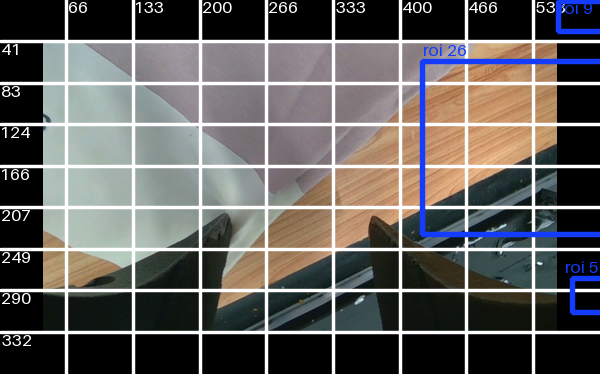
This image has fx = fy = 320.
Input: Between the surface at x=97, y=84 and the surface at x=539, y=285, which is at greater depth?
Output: the surface at x=539, y=285
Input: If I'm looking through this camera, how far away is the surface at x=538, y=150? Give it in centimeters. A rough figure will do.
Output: around 20 cm
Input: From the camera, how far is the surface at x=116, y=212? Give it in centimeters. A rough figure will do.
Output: around 14 cm
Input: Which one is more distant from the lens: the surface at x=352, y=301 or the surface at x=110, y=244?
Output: the surface at x=352, y=301
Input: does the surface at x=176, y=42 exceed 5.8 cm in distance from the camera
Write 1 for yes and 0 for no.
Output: 1
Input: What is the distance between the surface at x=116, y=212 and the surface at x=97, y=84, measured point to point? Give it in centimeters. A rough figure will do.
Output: around 5 cm
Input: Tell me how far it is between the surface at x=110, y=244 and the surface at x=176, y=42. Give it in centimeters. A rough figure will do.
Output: around 9 cm
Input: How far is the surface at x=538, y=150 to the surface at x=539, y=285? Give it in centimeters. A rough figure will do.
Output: around 11 cm
